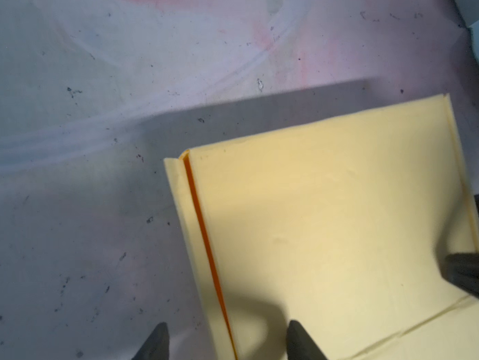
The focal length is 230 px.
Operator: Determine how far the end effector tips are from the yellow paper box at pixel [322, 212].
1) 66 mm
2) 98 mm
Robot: 1
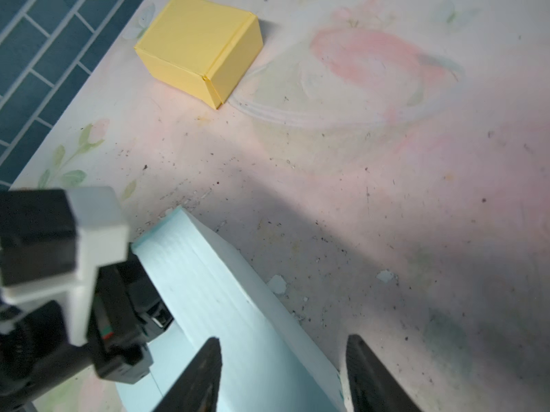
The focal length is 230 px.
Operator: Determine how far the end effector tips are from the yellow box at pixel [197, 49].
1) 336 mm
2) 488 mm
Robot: 1
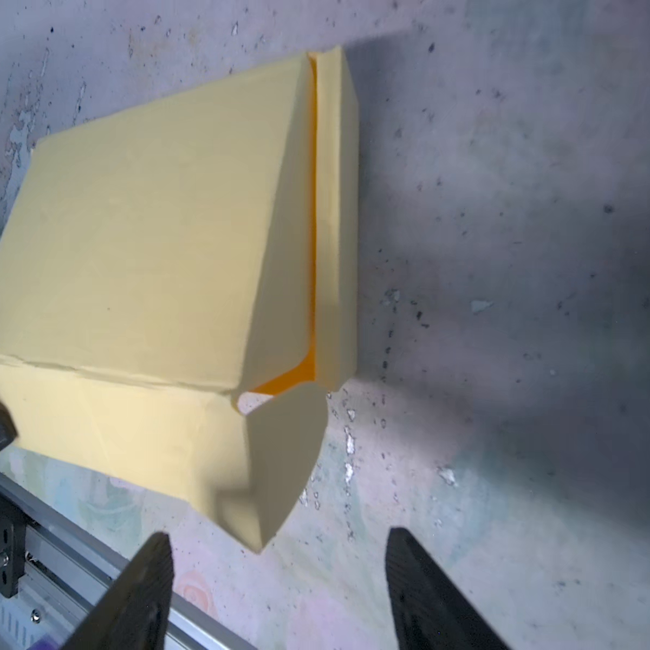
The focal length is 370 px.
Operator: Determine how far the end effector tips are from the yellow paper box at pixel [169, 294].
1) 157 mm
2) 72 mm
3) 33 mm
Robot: 2
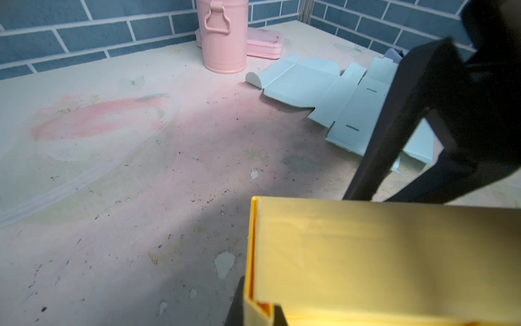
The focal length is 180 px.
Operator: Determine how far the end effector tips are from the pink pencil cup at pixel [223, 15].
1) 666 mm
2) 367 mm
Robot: 2
